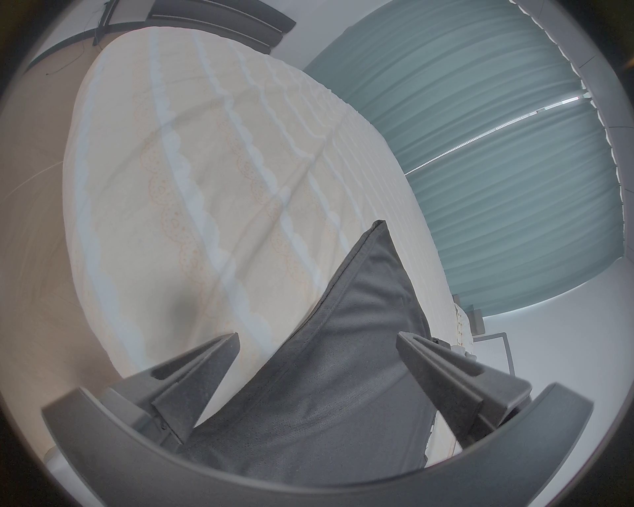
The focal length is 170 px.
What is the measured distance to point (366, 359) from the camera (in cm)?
17.7

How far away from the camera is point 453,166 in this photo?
43.37 inches

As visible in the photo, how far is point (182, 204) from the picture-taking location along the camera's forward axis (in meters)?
0.097

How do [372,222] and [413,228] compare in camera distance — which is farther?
[413,228]

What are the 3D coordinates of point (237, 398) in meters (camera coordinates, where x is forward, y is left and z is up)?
(0.084, 0.051, -0.094)

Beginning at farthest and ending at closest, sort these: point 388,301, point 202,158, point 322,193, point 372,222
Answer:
point 372,222 → point 388,301 → point 322,193 → point 202,158

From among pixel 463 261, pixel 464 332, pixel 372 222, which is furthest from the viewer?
pixel 463 261

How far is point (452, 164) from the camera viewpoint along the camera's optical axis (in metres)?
1.097

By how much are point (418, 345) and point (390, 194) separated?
515mm

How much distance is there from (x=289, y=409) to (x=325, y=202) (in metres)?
0.222

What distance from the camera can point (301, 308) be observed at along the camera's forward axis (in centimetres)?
14.6

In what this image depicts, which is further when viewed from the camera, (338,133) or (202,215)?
(338,133)

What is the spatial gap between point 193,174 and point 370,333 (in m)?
0.246

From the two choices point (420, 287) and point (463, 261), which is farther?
point (463, 261)

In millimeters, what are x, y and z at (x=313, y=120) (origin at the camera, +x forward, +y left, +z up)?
(281, 6, 259)

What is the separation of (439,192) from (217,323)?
68.01 inches

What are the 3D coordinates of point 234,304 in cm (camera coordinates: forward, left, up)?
(10.7, 5.5, -3.5)

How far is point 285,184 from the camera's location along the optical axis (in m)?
0.170

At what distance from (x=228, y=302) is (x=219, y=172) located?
4.10 inches

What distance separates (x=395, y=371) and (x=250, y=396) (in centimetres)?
22.4

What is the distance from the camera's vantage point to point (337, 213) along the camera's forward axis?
0.232 m

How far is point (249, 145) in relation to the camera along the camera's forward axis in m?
0.152

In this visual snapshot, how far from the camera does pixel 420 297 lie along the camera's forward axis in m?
0.419
